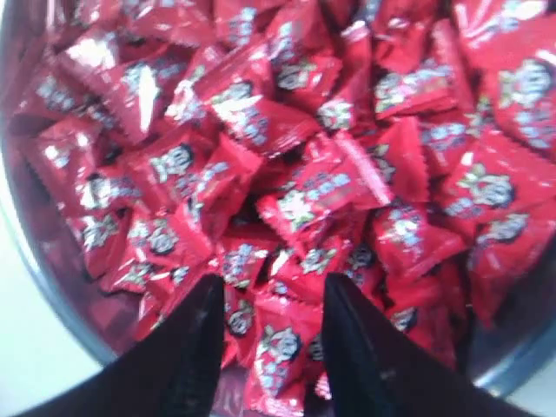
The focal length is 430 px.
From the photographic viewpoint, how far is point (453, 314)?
0.145 m

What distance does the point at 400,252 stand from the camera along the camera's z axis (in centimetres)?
14.8

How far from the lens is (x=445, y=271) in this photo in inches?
5.71

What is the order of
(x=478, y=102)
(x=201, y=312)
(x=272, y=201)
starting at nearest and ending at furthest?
(x=201, y=312) → (x=478, y=102) → (x=272, y=201)

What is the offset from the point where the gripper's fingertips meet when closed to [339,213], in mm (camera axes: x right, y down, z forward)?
(21, -24, 22)

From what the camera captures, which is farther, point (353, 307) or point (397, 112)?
point (397, 112)

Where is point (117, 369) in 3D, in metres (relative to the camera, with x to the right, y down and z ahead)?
(-0.026, 0.030, 0.071)

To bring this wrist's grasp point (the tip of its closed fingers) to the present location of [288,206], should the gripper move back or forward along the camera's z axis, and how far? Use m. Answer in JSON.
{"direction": "forward", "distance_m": 0.026}

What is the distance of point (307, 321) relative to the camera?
0.547 ft

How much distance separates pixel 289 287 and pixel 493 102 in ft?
0.298

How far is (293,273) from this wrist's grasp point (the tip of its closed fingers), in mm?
41

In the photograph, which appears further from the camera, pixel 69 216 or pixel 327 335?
pixel 69 216

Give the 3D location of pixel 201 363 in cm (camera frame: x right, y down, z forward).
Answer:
(-1.5, 3.5, 8.7)

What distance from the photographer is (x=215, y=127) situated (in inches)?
6.53

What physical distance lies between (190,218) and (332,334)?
0.250 feet

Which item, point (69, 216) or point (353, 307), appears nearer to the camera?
point (353, 307)

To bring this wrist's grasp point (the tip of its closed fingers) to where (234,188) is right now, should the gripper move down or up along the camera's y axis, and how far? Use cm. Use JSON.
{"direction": "up", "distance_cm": 3.2}

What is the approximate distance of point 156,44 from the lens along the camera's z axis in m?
0.171

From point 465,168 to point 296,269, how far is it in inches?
2.67

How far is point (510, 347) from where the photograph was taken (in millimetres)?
127

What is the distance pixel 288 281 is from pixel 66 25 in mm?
135

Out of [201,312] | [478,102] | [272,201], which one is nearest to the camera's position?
[201,312]

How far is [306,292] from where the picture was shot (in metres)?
0.154

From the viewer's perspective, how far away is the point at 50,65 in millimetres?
176

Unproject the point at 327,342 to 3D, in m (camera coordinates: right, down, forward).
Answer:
(0.013, 0.039, 0.110)

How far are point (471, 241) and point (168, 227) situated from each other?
12.1cm

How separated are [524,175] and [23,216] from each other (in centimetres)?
19.6
